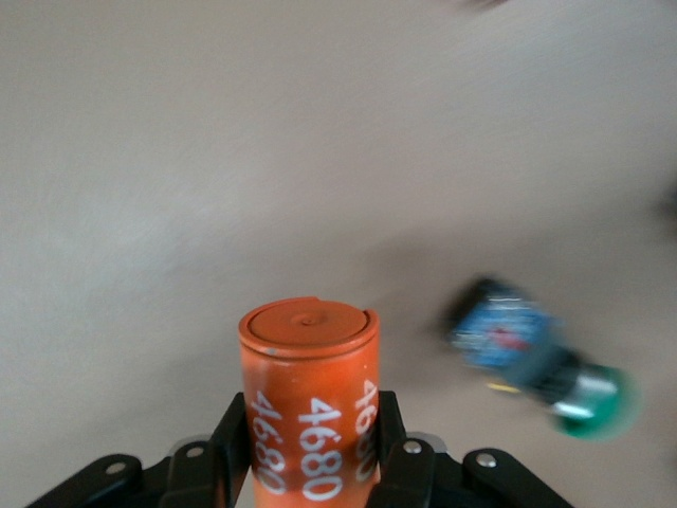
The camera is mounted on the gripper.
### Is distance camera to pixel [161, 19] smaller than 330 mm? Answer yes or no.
yes

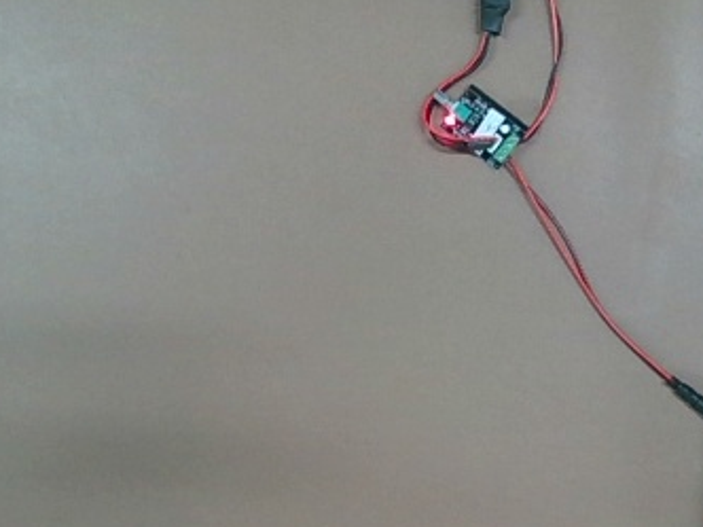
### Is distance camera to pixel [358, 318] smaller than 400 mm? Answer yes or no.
no

